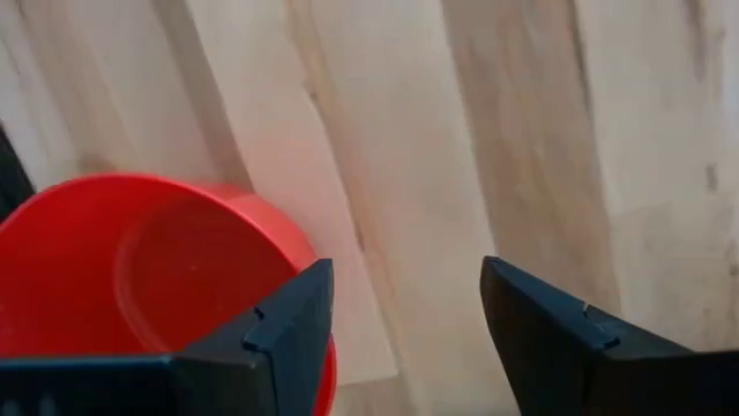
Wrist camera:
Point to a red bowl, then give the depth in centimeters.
(x=137, y=266), 16.8 centimetres
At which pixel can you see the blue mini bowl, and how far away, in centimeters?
The camera can't see the blue mini bowl from here.
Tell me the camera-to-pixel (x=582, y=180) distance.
I'd estimate 14.0 centimetres.
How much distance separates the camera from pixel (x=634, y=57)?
Approximately 12.7 centimetres.
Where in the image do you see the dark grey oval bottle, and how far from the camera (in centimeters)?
This image doesn't seem to have a dark grey oval bottle in it.
